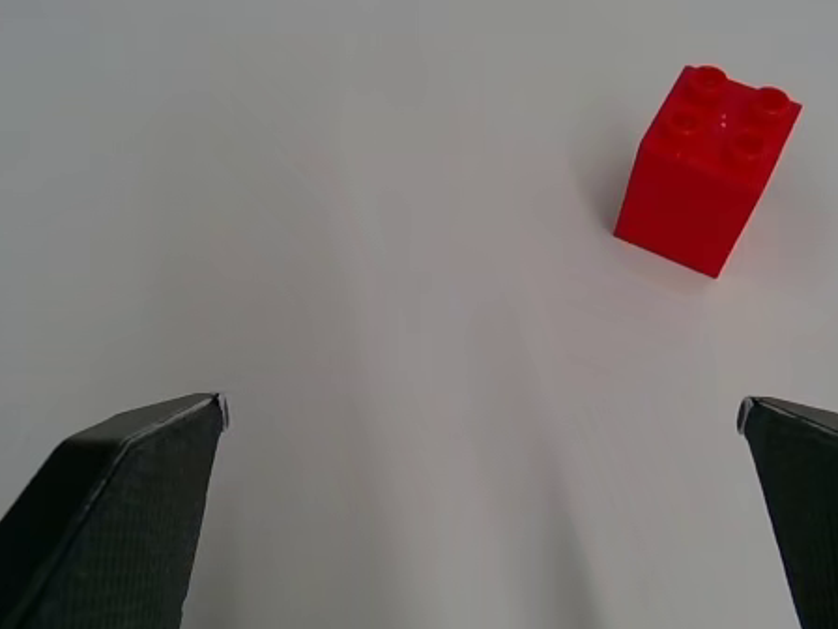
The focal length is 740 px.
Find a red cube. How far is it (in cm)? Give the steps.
Location: (717, 137)
Edges: (662, 253), (740, 85)
Apparent size = sqrt((740 - 662)**2 + (253 - 85)**2) = 185 px
Actual size ~ 4.5 cm
Distance from the camera = focal length * actual size / apparent size = 740 * 4.5 / 185 = 18.0 cm
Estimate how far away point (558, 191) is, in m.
0.214
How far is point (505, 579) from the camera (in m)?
0.157
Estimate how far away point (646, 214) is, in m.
0.189
